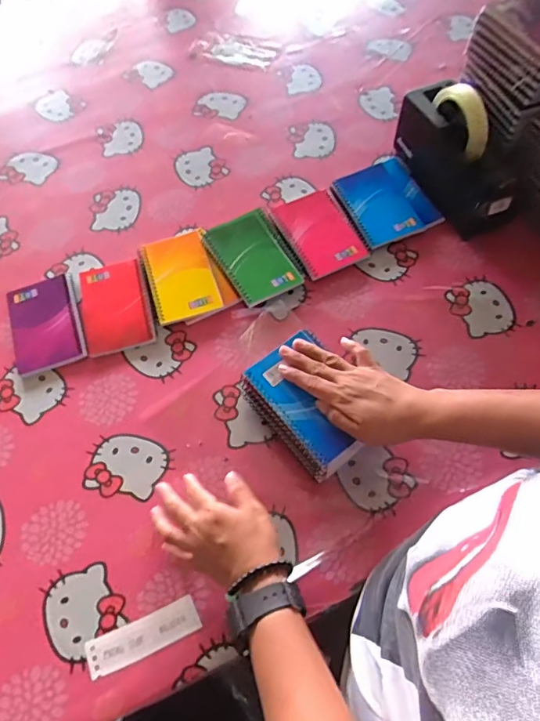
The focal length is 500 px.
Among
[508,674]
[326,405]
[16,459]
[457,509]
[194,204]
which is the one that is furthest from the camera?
[194,204]

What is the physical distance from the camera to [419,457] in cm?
54.7

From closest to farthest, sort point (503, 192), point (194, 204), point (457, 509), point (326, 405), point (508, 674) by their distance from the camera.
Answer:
point (508, 674)
point (457, 509)
point (326, 405)
point (503, 192)
point (194, 204)

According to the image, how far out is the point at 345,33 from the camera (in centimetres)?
89.2

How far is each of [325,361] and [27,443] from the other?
1.147ft

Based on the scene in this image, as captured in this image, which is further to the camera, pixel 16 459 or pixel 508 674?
pixel 16 459

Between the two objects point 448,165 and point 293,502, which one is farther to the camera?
point 448,165

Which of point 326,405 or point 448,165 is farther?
point 448,165

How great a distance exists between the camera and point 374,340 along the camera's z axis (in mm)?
612

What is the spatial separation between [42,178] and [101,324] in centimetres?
28.8

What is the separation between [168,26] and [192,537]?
0.920 metres

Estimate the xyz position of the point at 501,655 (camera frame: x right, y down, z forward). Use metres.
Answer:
(0.098, 0.124, 0.211)

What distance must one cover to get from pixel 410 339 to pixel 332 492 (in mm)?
212

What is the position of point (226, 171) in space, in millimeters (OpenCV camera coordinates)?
(-65, -282, 746)

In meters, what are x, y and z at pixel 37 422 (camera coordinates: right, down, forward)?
(-0.269, 0.071, 0.577)

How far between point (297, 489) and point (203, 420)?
132 mm

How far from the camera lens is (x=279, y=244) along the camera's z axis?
0.666 m

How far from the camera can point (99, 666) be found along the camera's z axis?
0.464 metres

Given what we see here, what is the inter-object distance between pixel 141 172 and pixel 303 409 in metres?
0.467

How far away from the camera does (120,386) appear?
59.3 centimetres

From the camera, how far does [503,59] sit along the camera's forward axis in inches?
24.93

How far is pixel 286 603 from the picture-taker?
406 mm

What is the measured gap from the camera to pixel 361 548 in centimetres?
50.6
